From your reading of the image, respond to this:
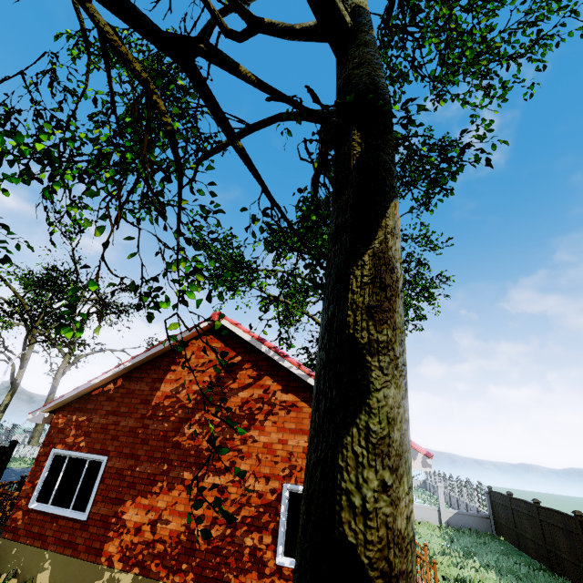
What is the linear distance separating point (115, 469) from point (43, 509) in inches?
83.5

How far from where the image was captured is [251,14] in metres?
5.81

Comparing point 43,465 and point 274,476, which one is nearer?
point 274,476

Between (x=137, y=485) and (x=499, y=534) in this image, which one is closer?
(x=137, y=485)

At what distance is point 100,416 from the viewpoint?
860 cm

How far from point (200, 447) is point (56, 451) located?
4.56 metres

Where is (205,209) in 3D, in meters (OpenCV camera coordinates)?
(-1.07, -1.01, 3.61)

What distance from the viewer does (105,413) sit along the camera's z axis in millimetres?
8625

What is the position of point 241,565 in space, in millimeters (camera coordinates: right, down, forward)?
(-1046, 5766, 6141)

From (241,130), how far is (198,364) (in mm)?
6432

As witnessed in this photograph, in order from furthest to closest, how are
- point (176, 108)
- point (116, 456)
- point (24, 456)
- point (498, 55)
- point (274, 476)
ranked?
point (24, 456), point (498, 55), point (116, 456), point (274, 476), point (176, 108)

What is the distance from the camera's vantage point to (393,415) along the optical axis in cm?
220

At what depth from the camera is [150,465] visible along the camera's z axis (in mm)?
7586

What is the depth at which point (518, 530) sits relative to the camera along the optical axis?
599 inches

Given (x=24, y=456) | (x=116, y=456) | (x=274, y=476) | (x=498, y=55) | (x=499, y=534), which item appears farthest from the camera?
(x=24, y=456)

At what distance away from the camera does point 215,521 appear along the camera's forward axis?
663 centimetres

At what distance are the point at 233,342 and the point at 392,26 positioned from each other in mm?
11287

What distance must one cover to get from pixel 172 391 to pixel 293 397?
3.61 m

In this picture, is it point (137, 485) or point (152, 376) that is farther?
point (152, 376)

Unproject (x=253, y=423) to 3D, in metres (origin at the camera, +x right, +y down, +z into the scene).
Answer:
(-0.97, 3.36, 7.45)

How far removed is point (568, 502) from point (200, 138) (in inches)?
2969

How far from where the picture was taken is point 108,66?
5.70m

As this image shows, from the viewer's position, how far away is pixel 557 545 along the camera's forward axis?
1205 cm
